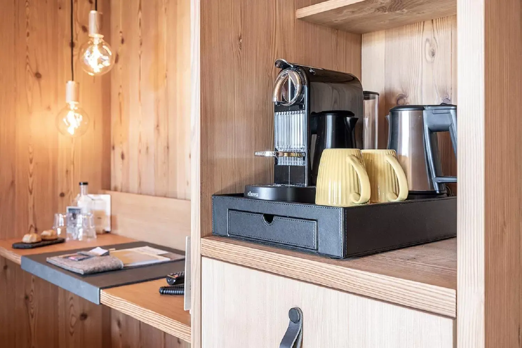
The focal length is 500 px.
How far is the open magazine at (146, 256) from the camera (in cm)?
205.3
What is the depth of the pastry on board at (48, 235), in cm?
237.1
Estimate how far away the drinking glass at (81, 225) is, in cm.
249.8
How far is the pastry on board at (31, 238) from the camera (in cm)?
229.3
